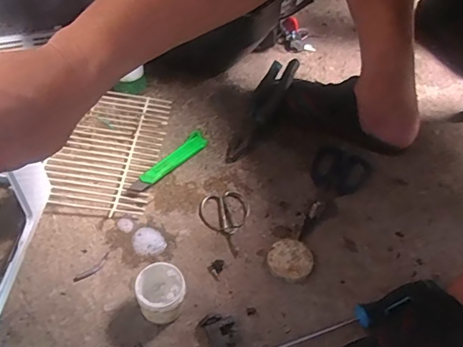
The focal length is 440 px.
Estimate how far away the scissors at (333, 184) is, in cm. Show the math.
Edge pixels: (298, 237), (371, 164)
True span across the line of sight ≈ 14.9 cm
Apparent span = √((371 - 298)² + (237 - 164)²) = 103 px
Distance = focal length · true span / apparent span = 440 · 14.9 / 103 = 63.7 cm
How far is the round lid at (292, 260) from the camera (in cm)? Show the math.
Edge pixels: (266, 260), (313, 260)
True span across the line of sight ≈ 6.2 cm
Apparent span = 313 - 266 = 47 px
Distance = focal length · true span / apparent span = 440 · 6.2 / 47 = 58.0 cm
